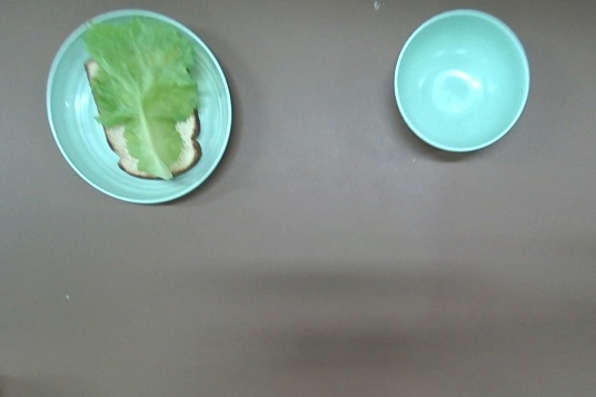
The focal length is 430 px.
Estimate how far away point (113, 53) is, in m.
0.443
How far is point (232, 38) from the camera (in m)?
0.471
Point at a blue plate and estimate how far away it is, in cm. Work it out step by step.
Location: (79, 136)
Opposite edges: (47, 106), (230, 106)
Apparent size = 230 − 47 = 183 px
Real size ≈ 19.9 cm
Depth = focal length × real size ÷ apparent size = 430 × 19.9 ÷ 183 = 46.8 cm
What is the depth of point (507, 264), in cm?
50.3
